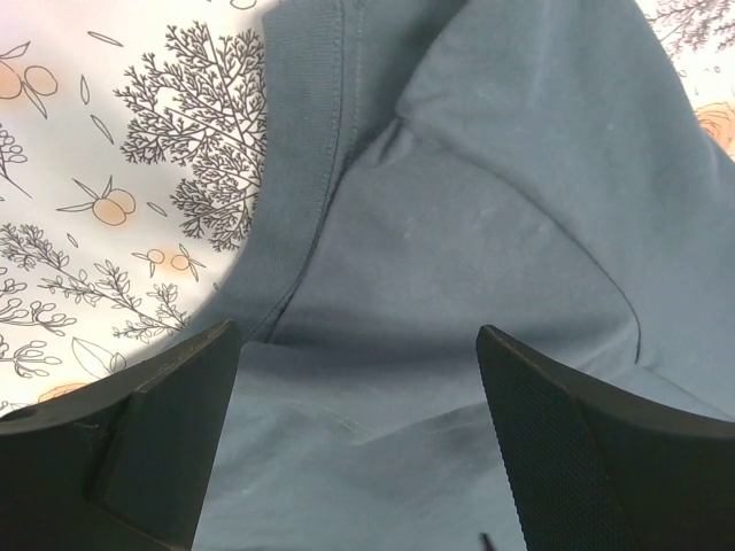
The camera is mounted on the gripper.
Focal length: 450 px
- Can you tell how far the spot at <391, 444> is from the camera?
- about 262 millimetres
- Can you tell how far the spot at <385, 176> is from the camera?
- about 173 millimetres
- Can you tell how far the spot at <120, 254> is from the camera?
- about 167 millimetres
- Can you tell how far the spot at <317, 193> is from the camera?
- about 171 millimetres
